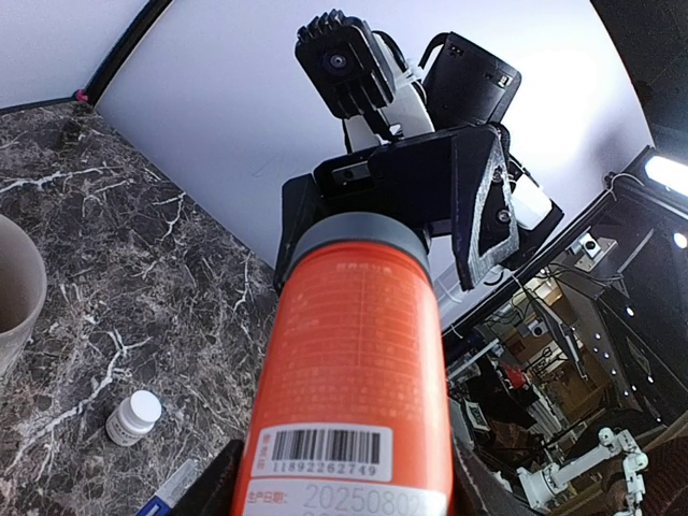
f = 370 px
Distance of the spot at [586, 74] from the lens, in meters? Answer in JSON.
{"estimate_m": 0.622}
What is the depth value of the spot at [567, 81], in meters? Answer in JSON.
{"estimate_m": 0.632}
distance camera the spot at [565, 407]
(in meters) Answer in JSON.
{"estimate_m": 3.793}
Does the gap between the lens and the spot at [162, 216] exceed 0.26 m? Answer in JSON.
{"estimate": true}
